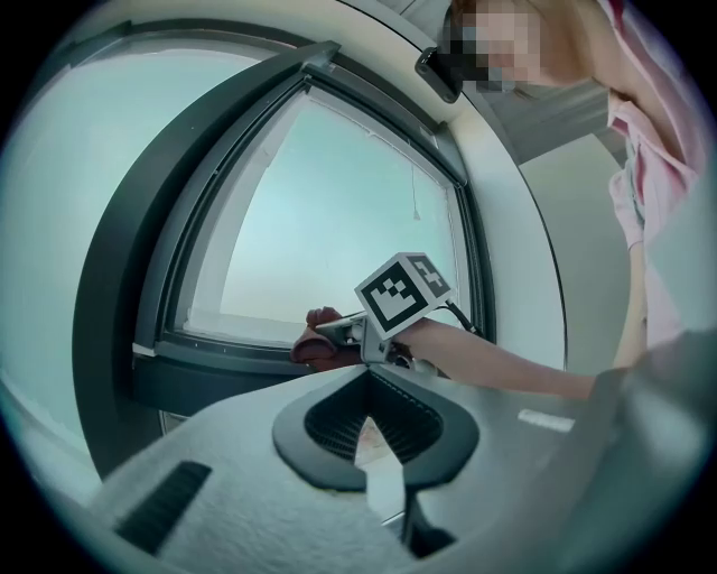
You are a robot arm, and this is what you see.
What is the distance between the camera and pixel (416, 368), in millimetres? 187 millimetres
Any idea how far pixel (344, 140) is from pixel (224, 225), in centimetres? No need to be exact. 44 centimetres
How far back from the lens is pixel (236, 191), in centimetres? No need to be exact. 26 centimetres
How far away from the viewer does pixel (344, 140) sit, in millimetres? 435 millimetres
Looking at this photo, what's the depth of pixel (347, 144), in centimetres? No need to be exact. 44 centimetres
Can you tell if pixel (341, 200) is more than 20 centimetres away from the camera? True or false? true
